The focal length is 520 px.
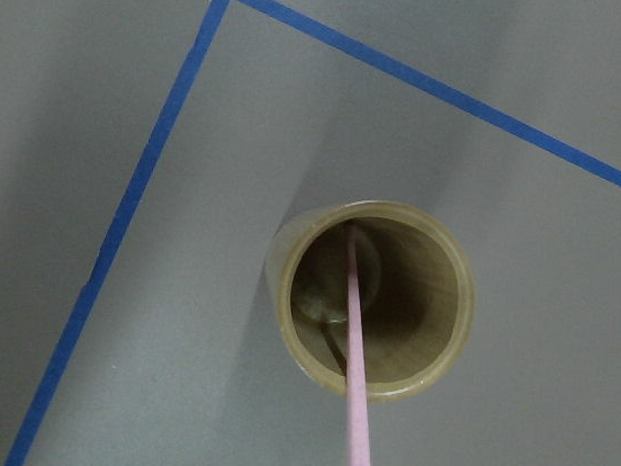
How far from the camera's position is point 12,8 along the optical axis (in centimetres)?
31.0

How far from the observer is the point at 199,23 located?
322mm

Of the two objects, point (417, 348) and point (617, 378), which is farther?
point (617, 378)

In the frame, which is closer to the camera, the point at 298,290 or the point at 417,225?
the point at 417,225

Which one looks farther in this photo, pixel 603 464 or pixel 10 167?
pixel 603 464

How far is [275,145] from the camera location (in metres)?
0.330

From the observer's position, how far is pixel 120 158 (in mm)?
320

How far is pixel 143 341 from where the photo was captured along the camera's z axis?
1.065 feet

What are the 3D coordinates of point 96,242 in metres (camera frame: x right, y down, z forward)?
(-0.131, 0.006, 0.320)

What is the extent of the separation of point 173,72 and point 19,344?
0.190m

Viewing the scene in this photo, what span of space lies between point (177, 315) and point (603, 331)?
28.9 centimetres

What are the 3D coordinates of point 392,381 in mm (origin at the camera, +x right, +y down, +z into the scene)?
(34, 62, 216)

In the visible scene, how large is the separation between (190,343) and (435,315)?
163mm

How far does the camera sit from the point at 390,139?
338 mm

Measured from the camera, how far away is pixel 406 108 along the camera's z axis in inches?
13.31

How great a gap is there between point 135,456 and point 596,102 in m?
0.382

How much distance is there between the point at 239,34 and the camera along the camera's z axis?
0.325 m

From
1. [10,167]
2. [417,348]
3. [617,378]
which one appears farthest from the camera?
[617,378]

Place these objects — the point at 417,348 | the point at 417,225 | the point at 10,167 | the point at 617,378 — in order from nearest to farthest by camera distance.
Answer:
the point at 417,225 < the point at 417,348 < the point at 10,167 < the point at 617,378

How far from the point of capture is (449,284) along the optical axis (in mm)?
224

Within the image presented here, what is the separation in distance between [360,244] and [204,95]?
0.442 feet

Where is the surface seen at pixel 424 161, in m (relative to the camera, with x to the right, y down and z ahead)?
(0.075, -0.047, 0.340)

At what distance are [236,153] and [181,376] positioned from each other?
0.144m
